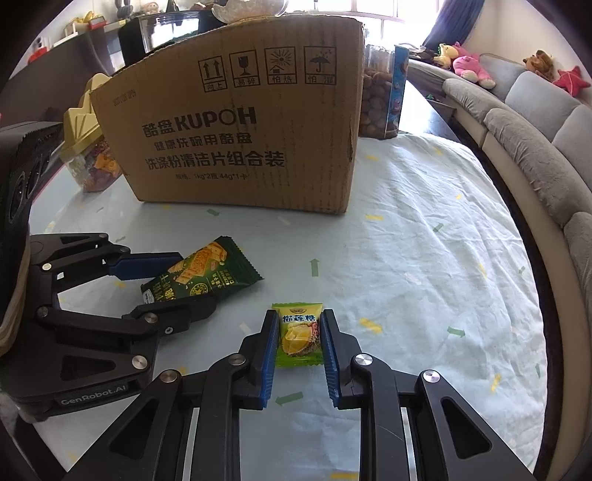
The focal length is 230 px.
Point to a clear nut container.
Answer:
[382,99]

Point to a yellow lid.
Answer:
[83, 127]

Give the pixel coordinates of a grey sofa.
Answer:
(535, 141)

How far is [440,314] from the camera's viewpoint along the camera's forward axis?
133 mm

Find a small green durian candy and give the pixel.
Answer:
(299, 334)

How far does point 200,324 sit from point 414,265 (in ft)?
0.52

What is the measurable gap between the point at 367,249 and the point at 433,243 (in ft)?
0.20

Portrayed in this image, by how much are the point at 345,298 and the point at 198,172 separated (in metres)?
0.15

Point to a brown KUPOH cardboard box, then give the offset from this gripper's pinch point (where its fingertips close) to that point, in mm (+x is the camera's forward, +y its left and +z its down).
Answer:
(252, 136), offset (6, 33, -115)

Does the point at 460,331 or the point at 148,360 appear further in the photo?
the point at 460,331

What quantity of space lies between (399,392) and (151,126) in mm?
222

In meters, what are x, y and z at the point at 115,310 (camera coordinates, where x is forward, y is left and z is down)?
(0.143, 0.157, 0.048)

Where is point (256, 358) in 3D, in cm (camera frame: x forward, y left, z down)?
(7.7, 1.6, 3.8)

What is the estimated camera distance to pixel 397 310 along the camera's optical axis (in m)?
0.14

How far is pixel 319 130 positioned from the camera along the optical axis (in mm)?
125

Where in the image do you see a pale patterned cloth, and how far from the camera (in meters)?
(425, 259), 0.159 meters

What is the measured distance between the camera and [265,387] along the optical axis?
0.234 ft

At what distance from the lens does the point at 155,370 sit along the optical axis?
11.8cm

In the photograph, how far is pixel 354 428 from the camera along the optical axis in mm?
97

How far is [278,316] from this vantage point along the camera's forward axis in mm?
113

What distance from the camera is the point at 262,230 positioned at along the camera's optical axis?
184 mm

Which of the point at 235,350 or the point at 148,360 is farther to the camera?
the point at 235,350

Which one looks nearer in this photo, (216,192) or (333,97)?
(333,97)
